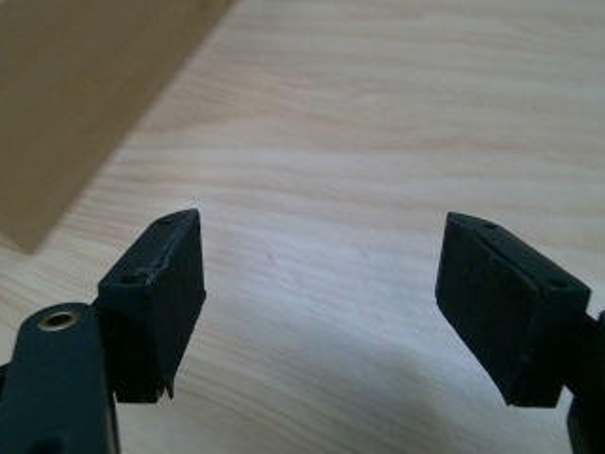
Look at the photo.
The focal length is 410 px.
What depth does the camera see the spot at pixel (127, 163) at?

Close to 18.1 cm.

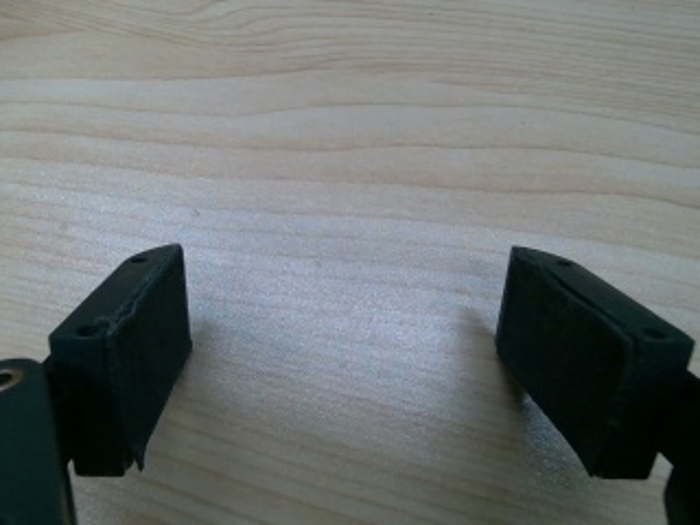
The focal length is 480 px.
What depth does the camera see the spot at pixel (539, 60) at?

Close to 15.5 cm.

